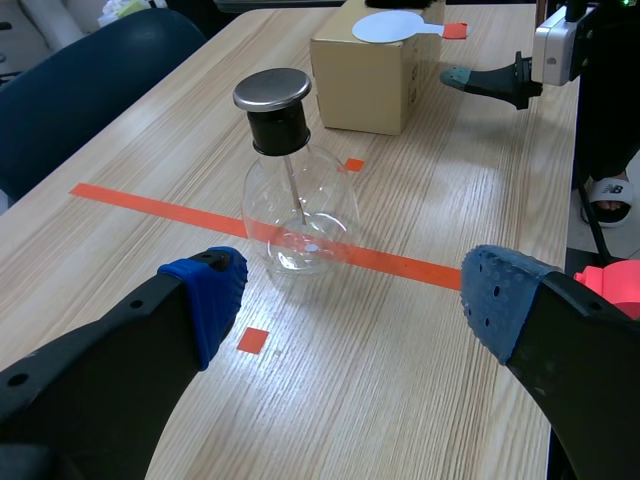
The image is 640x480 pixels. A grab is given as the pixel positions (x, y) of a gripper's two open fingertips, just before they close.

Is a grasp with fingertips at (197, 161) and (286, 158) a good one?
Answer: No

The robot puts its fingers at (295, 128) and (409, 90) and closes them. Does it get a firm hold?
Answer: No

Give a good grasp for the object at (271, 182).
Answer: [[223, 149], [341, 109]]

